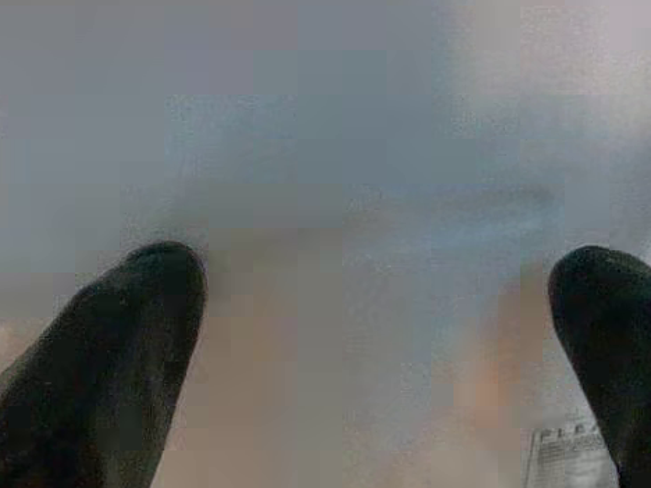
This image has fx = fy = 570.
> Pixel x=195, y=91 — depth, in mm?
About 92 millimeters.
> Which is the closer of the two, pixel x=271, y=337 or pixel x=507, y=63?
Pixel x=507, y=63.
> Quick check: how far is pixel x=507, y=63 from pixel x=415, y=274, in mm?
About 41 millimeters.
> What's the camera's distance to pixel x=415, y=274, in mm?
About 109 millimeters.
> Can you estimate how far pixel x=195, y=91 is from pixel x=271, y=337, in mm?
About 48 millimeters.
